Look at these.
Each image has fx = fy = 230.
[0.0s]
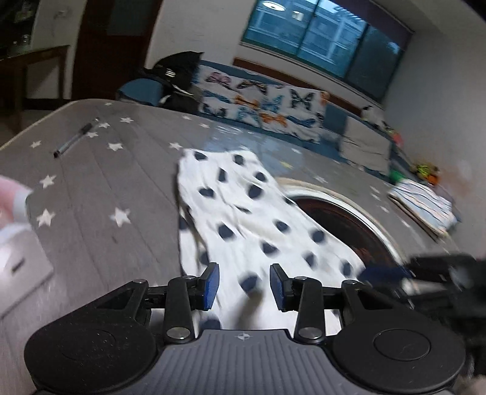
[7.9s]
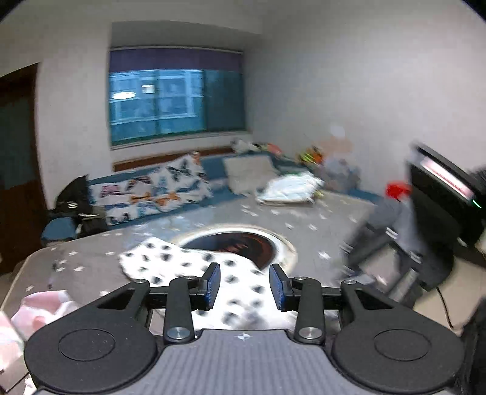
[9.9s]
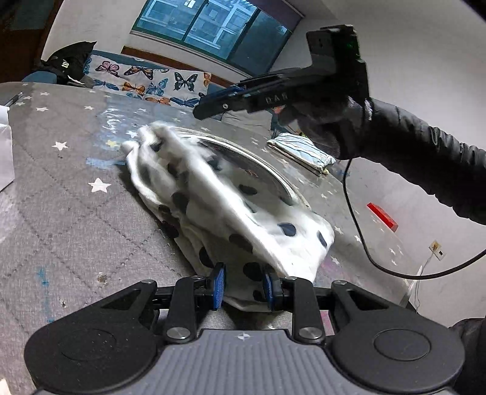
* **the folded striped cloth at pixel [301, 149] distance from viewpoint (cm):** 73.4
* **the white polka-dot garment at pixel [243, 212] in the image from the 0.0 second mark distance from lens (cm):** 25.6
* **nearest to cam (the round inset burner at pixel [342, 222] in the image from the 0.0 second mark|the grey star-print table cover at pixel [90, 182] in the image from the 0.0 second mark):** grey star-print table cover
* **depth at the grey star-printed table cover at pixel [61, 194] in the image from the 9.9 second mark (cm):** 15.3
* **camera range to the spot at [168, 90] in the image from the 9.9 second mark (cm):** 167.4
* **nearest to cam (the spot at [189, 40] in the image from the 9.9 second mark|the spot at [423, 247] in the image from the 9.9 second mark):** spot at [423, 247] in the image from the 9.9 second mark
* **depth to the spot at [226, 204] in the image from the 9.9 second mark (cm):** 16.1
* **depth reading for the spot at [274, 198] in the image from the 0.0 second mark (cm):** 30.2
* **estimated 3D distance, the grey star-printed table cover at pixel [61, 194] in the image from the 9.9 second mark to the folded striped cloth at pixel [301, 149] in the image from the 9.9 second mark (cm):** 71.0
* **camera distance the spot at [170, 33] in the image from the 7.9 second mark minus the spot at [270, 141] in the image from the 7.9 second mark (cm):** -103.0
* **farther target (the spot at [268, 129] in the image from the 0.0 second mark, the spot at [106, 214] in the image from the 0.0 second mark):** spot at [268, 129] in the image from the 0.0 second mark
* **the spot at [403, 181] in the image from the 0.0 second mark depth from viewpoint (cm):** 61.6
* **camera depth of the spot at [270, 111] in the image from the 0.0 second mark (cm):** 172.8
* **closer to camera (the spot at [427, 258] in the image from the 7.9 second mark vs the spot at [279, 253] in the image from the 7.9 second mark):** spot at [427, 258] in the image from the 7.9 second mark
